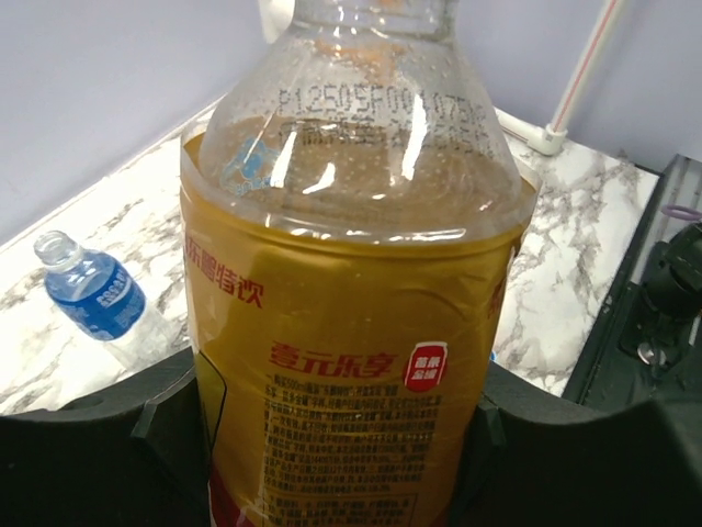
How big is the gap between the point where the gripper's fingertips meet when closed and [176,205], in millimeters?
569

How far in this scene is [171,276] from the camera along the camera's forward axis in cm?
57.2

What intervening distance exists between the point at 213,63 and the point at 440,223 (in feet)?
2.671

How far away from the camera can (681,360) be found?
50.8cm

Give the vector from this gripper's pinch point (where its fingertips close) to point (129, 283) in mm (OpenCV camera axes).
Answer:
(-205, -5, 253)

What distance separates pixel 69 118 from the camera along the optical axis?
23.38 inches

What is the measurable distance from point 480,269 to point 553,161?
0.731 m

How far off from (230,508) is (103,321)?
0.362 m

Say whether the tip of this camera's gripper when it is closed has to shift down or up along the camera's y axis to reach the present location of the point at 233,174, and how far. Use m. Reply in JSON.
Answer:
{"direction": "up", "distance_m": 0.034}

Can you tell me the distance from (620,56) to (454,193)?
77.3 centimetres

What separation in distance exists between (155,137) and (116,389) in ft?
2.448

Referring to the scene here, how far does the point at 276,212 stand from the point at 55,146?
69.1 centimetres

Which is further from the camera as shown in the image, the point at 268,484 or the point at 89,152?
the point at 89,152

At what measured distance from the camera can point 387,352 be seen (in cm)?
6.9

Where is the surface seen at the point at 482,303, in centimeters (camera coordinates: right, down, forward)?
(2.1, 0.6, 7.2)

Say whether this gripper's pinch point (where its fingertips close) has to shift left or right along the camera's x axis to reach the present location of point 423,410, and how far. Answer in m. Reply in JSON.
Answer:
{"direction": "right", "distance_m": 0.019}

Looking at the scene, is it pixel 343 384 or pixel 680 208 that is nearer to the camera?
pixel 343 384

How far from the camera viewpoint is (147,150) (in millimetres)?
710

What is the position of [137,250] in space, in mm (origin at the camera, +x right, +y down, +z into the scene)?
(-302, -25, 595)

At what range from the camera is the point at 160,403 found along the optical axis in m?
0.074

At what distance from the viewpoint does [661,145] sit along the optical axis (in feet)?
2.334

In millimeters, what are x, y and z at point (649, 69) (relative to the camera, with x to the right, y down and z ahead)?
(448, -302, 645)

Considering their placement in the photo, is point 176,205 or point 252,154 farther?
point 176,205

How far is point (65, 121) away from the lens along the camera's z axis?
0.592 meters

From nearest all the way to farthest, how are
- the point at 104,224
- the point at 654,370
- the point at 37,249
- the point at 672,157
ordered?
the point at 37,249, the point at 654,370, the point at 104,224, the point at 672,157

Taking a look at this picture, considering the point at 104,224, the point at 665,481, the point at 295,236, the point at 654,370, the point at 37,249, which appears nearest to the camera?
the point at 665,481

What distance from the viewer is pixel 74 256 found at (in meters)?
0.355
